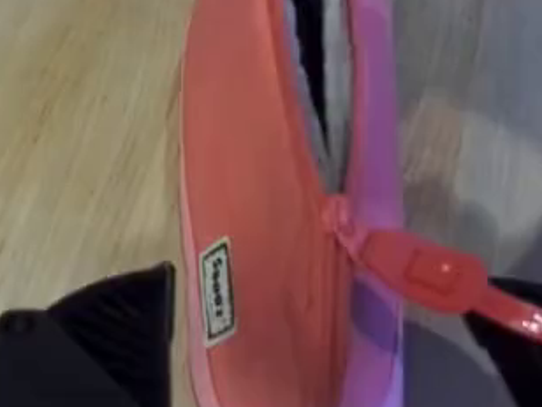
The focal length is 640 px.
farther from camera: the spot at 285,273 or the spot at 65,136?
spot at 65,136
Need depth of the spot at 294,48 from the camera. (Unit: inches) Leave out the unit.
8.8
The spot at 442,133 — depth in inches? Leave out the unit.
12.8
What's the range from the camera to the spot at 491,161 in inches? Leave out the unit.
12.6
